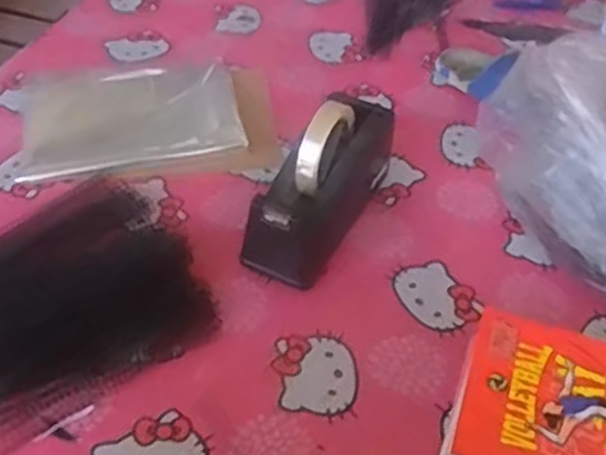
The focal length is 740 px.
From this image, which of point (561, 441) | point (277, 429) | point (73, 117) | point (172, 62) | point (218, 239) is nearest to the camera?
point (561, 441)

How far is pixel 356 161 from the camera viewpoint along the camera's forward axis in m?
0.76

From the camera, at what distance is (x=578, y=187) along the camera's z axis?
2.324ft

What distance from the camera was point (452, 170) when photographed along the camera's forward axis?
2.882ft

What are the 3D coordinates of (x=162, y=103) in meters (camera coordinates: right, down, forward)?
(-0.178, -0.157, 0.940)

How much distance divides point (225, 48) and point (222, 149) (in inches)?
9.91

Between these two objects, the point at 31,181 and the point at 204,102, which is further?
the point at 204,102

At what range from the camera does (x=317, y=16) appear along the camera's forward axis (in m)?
1.12

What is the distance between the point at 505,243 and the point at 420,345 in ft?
0.57

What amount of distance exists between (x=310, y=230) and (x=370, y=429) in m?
0.20

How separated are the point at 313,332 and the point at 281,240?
92 millimetres

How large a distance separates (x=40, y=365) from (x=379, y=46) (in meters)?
0.65

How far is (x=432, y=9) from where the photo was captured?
1.13m

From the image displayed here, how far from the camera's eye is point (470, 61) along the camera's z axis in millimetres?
1004

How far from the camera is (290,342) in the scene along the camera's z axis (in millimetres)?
690

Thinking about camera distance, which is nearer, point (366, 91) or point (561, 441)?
point (561, 441)

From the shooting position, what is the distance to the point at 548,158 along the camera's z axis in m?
0.72

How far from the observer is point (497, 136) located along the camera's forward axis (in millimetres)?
768

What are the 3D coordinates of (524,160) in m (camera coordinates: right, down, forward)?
(0.223, -0.068, 0.743)

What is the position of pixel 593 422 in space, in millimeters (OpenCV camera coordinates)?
(225, 150, 577)

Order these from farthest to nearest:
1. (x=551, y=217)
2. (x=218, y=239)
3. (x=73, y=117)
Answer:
(x=73, y=117)
(x=218, y=239)
(x=551, y=217)

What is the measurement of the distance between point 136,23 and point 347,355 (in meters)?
0.64

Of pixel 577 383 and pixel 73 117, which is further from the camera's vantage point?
pixel 73 117
